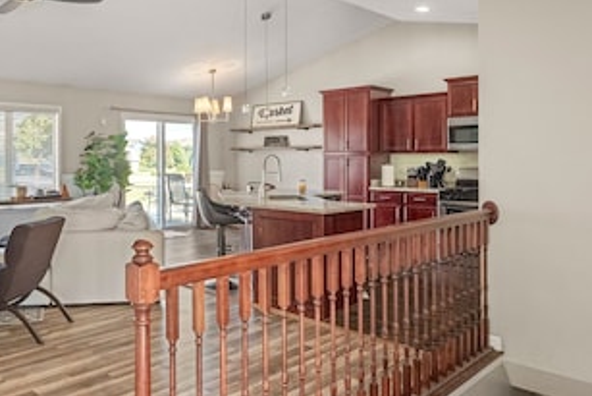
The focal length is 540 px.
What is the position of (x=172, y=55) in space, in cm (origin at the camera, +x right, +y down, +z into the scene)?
(-182, -208, 762)

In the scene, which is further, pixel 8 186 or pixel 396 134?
pixel 396 134

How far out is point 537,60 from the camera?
3.83 meters

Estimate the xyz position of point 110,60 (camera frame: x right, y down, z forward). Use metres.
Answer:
(-2.60, -1.93, 7.16)

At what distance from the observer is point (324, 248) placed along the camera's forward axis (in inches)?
94.4

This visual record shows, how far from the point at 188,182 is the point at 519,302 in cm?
689

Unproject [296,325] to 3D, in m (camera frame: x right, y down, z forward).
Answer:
(-0.04, 0.96, 4.27)

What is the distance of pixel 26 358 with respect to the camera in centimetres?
318

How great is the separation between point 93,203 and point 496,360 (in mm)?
3357

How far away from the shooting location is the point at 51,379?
9.58 feet

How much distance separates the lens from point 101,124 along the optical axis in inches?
323

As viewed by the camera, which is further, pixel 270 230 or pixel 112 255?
pixel 270 230

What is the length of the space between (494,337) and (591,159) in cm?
128

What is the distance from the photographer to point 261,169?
10268 millimetres

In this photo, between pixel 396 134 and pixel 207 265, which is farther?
pixel 396 134

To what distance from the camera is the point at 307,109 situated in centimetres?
956

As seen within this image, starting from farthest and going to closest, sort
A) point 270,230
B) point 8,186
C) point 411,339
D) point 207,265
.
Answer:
point 8,186 > point 270,230 > point 411,339 > point 207,265

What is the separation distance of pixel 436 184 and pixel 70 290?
5322 mm

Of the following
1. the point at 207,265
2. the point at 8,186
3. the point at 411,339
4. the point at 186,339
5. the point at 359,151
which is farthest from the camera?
the point at 359,151

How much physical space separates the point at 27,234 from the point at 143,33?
13.8 ft

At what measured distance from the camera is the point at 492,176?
13.2 ft

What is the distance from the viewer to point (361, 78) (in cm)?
910

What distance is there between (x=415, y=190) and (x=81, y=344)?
17.9ft
